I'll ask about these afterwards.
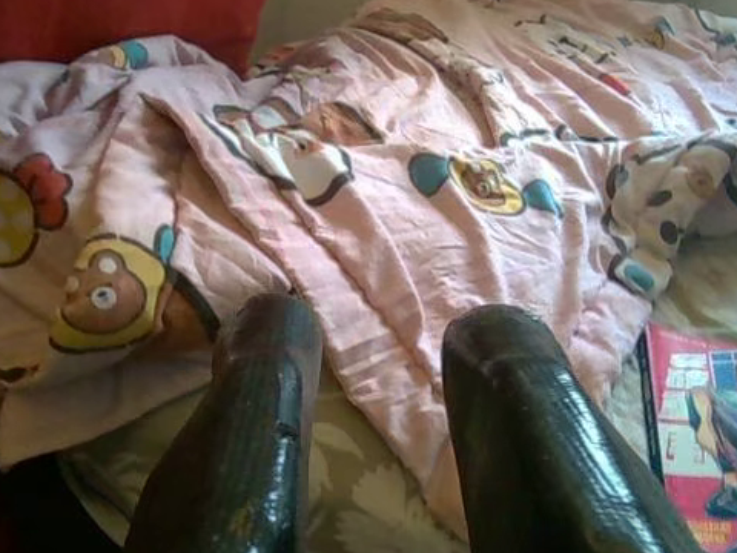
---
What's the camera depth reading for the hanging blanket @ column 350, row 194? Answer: 47.7 cm.
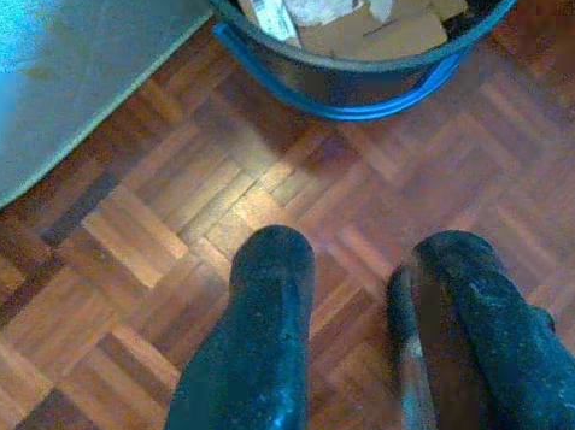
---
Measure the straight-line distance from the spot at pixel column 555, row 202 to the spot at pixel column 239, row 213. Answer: 42.9 cm.
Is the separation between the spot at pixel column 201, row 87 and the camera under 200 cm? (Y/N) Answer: Y.
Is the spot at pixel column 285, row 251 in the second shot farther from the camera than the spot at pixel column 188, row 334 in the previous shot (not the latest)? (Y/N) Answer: N.
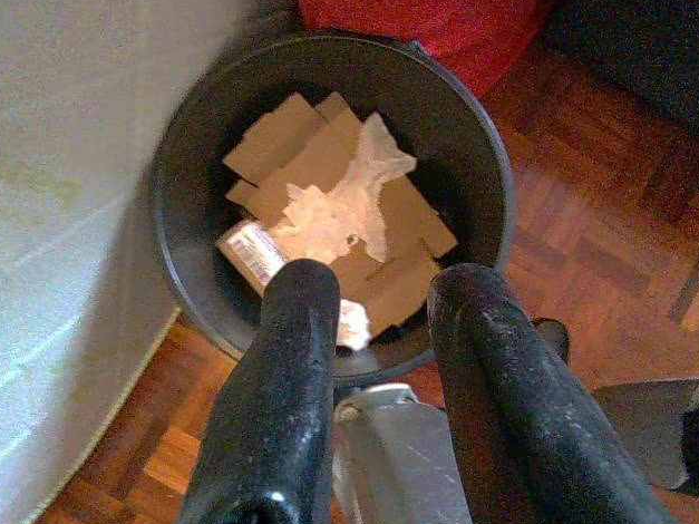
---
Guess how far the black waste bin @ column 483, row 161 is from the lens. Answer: 39.9 cm.
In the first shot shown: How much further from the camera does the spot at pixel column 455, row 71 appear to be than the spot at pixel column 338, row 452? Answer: 45.4 cm.
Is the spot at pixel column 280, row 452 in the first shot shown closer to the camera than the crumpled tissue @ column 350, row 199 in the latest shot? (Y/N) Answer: Y.
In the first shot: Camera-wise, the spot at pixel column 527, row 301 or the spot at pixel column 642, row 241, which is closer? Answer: The spot at pixel column 527, row 301.
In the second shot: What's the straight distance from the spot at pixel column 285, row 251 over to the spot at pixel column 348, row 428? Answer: 60.9 cm.
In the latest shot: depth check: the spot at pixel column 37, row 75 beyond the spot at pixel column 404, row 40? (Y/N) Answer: N.
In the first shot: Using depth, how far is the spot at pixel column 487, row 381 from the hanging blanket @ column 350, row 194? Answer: 40.4 cm.
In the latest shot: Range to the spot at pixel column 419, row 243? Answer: 48.8 cm.
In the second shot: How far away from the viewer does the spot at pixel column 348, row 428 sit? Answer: 62.8 cm.
